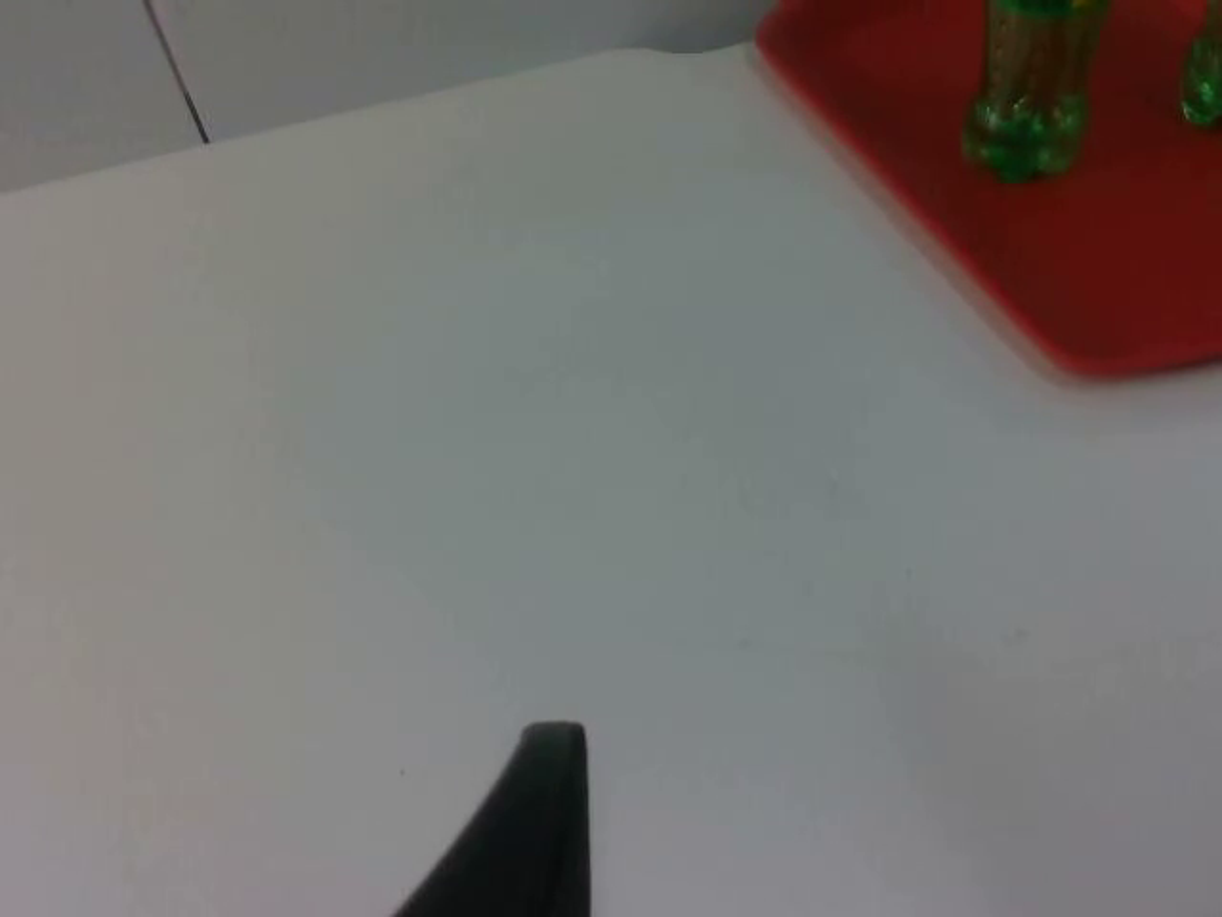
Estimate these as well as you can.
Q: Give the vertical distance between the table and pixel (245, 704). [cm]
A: Roughly 0.0 cm.
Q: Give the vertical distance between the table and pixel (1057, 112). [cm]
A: Roughly 4.1 cm.
